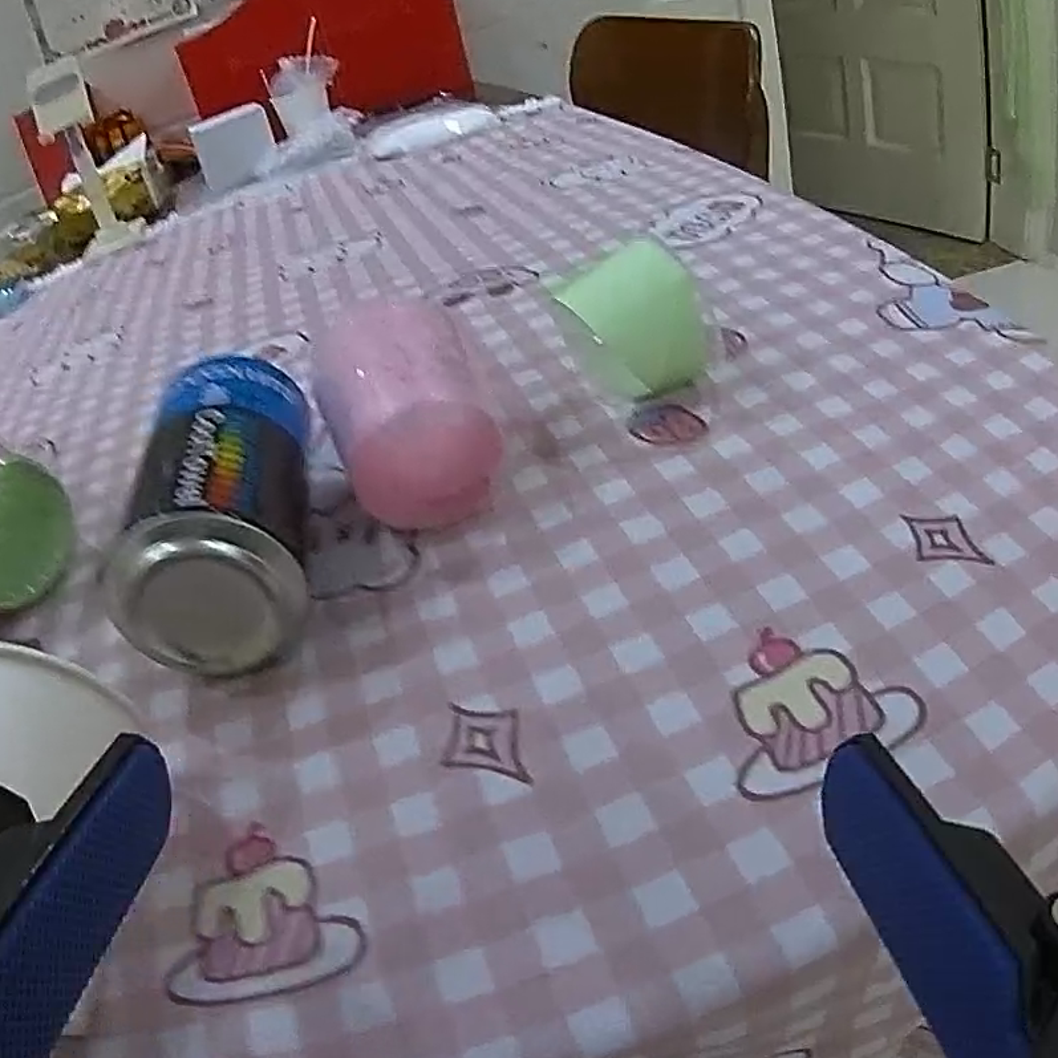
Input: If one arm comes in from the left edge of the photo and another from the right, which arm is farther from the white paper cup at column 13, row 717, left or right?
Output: Right
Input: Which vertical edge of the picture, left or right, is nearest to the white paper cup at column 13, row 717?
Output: Left
